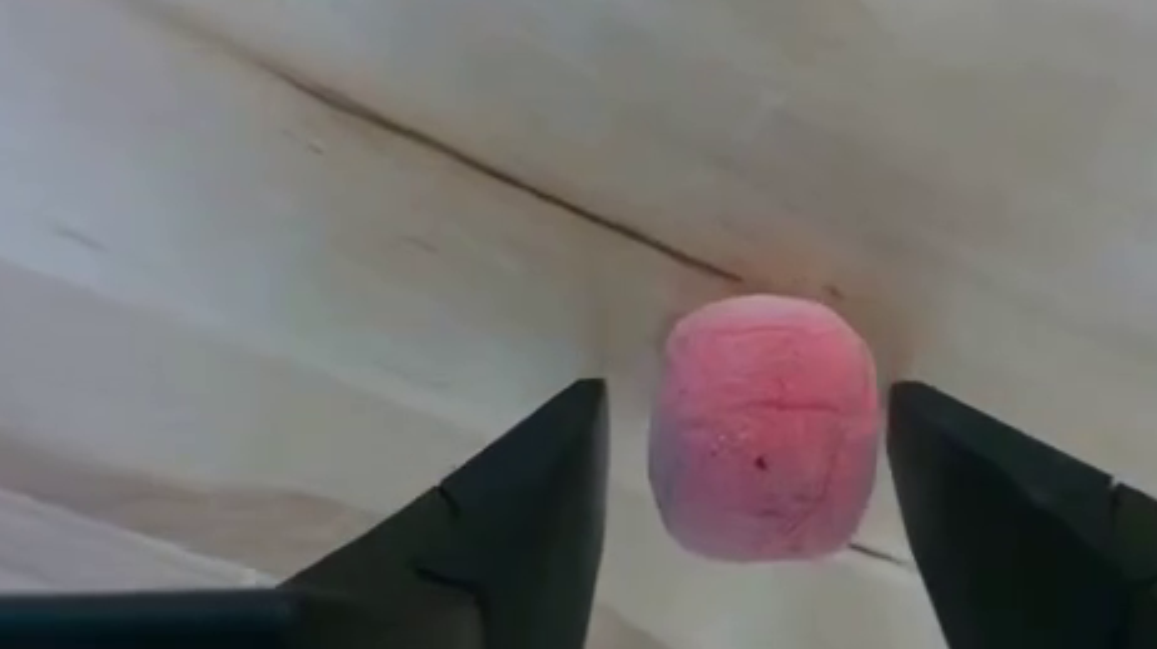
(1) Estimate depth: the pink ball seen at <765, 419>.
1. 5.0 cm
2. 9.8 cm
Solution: 2. 9.8 cm
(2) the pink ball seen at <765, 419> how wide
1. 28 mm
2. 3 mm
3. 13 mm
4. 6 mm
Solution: 1. 28 mm
